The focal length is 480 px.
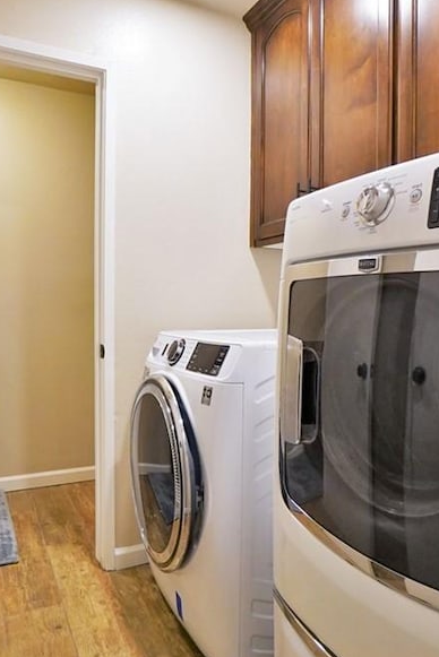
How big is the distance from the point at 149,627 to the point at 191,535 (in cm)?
52

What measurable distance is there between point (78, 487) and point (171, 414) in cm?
185

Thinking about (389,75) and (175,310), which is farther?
(175,310)

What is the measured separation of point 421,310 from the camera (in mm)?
787

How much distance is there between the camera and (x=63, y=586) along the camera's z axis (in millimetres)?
2002

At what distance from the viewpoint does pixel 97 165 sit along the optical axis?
6.90 ft

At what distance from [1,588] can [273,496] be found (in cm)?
136

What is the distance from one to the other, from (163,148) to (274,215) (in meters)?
0.58

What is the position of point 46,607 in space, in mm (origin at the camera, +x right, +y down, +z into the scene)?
(-653, 1056, 1858)

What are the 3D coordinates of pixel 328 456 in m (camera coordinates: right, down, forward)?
(0.23, 0.27, 1.02)

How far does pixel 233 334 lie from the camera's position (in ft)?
5.94

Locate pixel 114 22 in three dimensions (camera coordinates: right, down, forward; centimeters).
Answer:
(-45, -131, 203)

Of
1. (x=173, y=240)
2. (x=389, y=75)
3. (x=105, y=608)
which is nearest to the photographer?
(x=389, y=75)

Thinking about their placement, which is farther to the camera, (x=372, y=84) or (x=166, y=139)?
(x=166, y=139)

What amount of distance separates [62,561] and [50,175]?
222cm

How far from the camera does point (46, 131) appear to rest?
3013 millimetres

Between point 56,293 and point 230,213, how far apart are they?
4.59ft

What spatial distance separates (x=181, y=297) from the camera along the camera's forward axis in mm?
2244

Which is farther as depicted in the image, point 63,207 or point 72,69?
point 63,207

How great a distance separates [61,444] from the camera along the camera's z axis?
10.3 ft

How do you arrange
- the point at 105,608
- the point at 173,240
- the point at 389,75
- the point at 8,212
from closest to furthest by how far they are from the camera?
1. the point at 389,75
2. the point at 105,608
3. the point at 173,240
4. the point at 8,212

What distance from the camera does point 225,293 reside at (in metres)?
2.35

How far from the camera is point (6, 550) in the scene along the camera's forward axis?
89.2 inches
